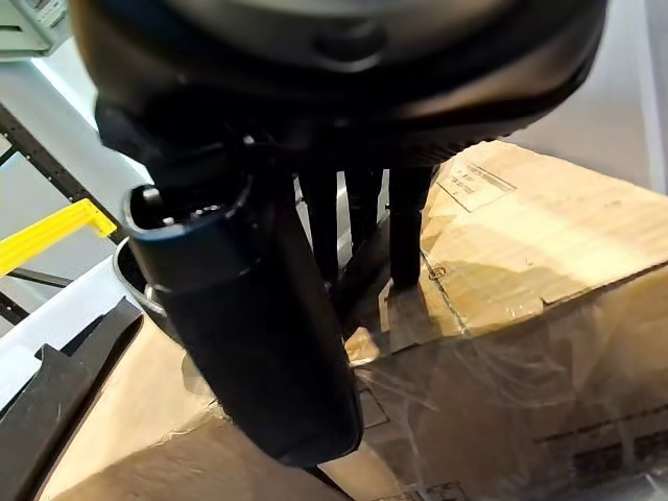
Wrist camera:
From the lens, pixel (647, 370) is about 11.3 centimeters away.
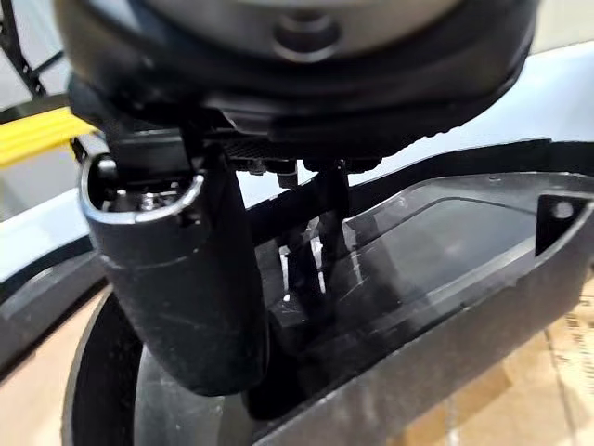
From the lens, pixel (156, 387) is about 14.6 centimeters away.
